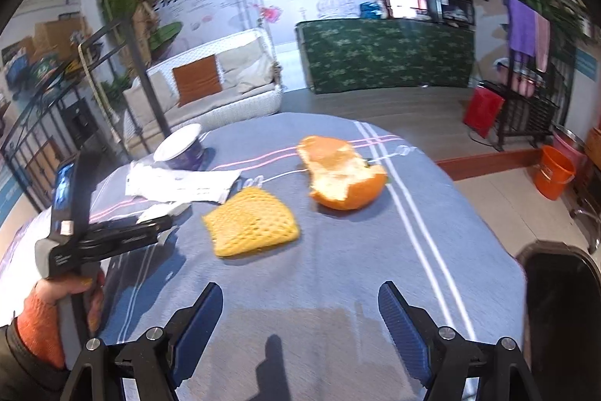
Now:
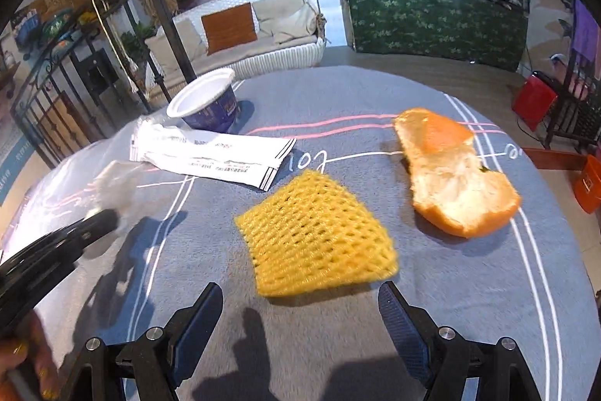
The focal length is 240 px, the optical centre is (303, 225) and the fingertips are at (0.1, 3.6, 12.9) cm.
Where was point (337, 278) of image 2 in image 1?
[261, 242]
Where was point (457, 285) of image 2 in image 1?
[343, 238]
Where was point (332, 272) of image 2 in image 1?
[258, 239]
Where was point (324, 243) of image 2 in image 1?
[254, 225]
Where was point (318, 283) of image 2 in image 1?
[250, 246]
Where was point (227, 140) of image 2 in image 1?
[197, 174]
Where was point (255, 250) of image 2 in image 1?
[214, 234]
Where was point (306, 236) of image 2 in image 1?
[244, 223]
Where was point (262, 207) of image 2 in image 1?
[218, 210]
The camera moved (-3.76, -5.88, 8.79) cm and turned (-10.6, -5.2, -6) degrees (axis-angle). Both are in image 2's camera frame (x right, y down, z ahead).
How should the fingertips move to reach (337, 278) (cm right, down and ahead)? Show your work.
Match in image 1: (261, 242)
Lens distortion: small
With the camera's turn undone = (261, 242) rotated by (10.6, 5.2, 6) degrees = (284, 194)
Shift in y = 194 - 278 = -84 px
Pixels from centre = 194 - 225 = -31 px
Depth = (focal length * move down - pixels from centre * move ahead) / shift = (240 * (-5.88) - (-31) * 8.79) / (-84) = (-1411.2 - (-272.49)) / (-84) = -1138.71 / (-84) = 13.6 cm
Right of the camera = (x - centre x) * depth / focal length = (337 - 303) * 13.6 / 240 = 1.9 cm
Down from the camera = (y - centre y) * depth / focal length = (278 - 225) * 13.6 / 240 = 3.0 cm
Offset = (right, down, depth) - fingertips = (1.9, 3.0, 13.6) - (0.1, 3.6, 12.9) = (1.8, -0.6, 0.7) cm
Between the fingers? maybe
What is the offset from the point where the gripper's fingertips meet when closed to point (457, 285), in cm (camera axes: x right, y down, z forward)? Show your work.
Match in image 1: (343, 238)
Lens distortion: too large to triangulate
Depth ~ 12.0 cm
Right of the camera ~ 9.3 cm
Down from the camera ~ 3.7 cm
Offset = (right, down, depth) - fingertips = (9.3, 3.7, 12.0) - (0.1, 3.6, 12.9) = (9.2, 0.1, -0.9) cm
Between the fingers? no
